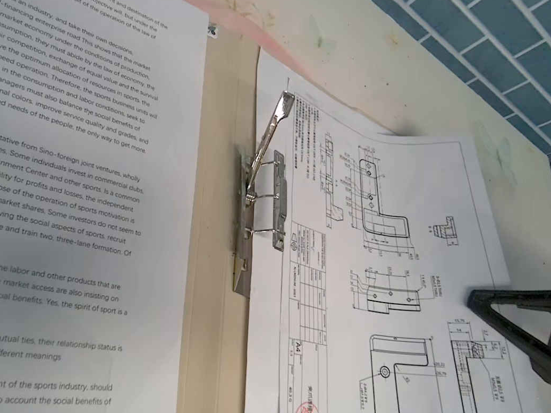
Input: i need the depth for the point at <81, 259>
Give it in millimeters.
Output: It's about 178 millimeters away.
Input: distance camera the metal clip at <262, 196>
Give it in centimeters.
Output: Roughly 26.2 centimeters from the viewpoint.
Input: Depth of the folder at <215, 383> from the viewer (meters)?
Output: Depth: 0.209 meters.
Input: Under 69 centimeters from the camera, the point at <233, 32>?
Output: Yes.
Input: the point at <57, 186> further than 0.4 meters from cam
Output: No.
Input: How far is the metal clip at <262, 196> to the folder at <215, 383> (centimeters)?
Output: Close to 12.3 centimeters.
